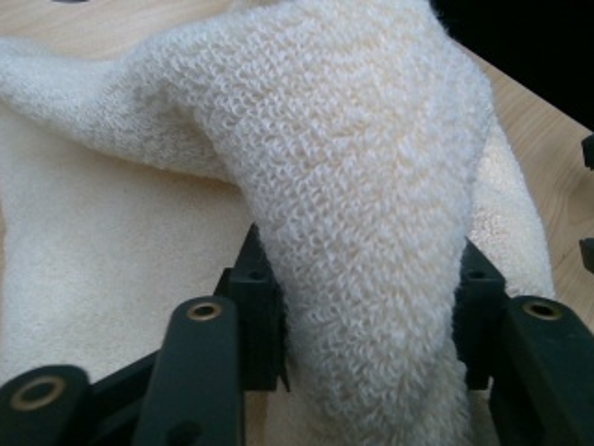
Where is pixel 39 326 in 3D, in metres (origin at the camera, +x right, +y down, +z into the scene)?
(-0.101, 0.041, 0.160)

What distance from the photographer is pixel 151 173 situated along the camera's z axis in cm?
19.2

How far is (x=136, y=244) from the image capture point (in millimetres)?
183

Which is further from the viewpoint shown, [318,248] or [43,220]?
[43,220]

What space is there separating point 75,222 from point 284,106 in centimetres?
14.3

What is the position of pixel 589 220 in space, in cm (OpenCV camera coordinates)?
(20.1, -0.2, 27.0)

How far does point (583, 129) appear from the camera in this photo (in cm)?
33.1

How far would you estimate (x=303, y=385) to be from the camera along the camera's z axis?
8.1 centimetres

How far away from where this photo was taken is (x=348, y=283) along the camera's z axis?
7.6cm

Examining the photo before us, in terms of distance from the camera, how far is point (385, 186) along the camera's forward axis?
0.08m

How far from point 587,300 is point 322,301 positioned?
0.23 meters

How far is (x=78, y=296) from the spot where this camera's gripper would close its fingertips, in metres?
0.12

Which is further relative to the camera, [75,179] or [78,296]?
[75,179]

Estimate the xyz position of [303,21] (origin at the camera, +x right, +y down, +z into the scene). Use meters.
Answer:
(0.001, -0.043, 0.086)

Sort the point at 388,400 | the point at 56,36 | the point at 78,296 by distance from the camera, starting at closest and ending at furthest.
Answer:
the point at 388,400, the point at 78,296, the point at 56,36

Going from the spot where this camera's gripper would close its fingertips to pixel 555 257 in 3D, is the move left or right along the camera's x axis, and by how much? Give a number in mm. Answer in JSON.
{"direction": "right", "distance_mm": 148}

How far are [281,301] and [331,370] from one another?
1.7cm

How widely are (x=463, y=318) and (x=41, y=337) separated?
0.15m

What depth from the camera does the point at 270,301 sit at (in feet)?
0.26

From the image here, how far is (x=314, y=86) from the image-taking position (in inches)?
3.29

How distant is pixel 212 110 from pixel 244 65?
0.01m

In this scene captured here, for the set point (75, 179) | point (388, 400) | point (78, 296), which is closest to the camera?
point (388, 400)

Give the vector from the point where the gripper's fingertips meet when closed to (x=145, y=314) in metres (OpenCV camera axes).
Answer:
(-0.076, 0.031, 0.056)

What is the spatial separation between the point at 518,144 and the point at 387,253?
281 mm

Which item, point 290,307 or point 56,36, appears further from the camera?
point 56,36

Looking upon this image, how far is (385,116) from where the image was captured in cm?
8.2

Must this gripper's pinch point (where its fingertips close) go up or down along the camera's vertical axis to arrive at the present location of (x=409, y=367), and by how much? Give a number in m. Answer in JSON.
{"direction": "down", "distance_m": 0.018}
